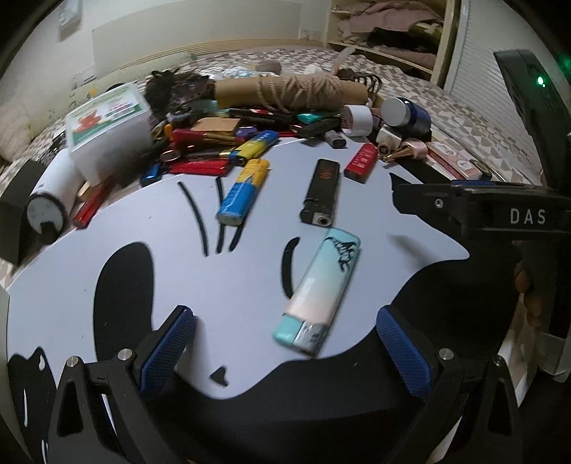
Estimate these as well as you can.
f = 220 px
more remote of point (360, 333) and point (278, 409): point (360, 333)
more remote of point (203, 226) and point (335, 363): point (203, 226)
more remote of point (447, 161) and point (212, 191): point (447, 161)
d(point (278, 409), point (360, 333)): 61 millimeters
